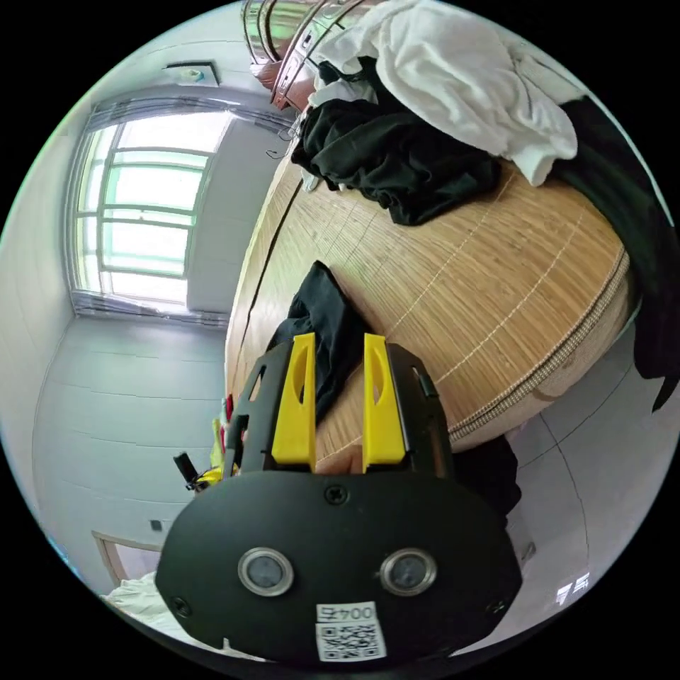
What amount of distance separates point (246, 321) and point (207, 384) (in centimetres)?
190.0

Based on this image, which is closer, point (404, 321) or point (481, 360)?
point (481, 360)

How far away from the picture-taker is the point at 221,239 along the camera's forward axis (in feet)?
5.926

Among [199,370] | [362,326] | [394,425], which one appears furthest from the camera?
[199,370]

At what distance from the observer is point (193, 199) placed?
140.3 cm

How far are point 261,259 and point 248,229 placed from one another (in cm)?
151.9

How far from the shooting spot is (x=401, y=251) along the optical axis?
0.648 ft

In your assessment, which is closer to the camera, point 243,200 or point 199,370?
point 243,200

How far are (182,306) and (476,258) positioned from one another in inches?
130.12

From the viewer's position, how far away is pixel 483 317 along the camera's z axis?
0.419 ft

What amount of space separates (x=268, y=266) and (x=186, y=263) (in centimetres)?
213.0

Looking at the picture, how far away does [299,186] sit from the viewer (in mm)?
528

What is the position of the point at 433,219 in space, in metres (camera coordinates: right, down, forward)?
(0.093, -0.128, 0.166)

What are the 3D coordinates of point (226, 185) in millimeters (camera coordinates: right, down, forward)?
(-1152, -1591, 1387)

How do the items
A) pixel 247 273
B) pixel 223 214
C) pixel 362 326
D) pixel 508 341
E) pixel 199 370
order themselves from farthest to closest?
pixel 199 370 > pixel 223 214 > pixel 247 273 > pixel 362 326 > pixel 508 341

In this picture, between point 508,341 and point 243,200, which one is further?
point 243,200

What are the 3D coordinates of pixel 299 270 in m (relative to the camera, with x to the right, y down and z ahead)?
(-0.093, -0.167, 0.413)

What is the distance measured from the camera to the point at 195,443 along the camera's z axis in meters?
1.676

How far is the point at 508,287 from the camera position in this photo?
112mm

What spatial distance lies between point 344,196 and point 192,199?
7.671 ft

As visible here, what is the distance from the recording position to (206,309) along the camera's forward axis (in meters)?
2.433

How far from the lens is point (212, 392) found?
2150 millimetres

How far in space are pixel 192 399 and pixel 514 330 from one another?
107.74 inches
